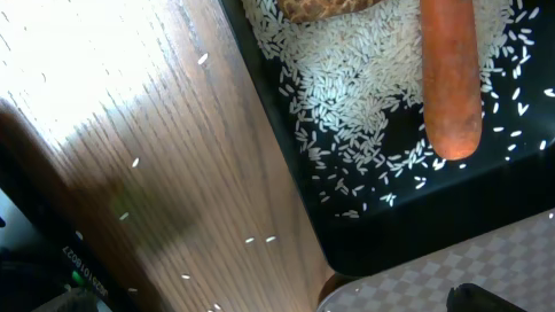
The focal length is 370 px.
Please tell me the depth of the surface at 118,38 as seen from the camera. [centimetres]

18.2 cm

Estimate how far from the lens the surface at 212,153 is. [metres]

0.219 m

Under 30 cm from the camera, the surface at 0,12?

Yes

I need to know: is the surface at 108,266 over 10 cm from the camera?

Yes

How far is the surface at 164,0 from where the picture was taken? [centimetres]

17.8 cm

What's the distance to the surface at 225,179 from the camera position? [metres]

0.228 m

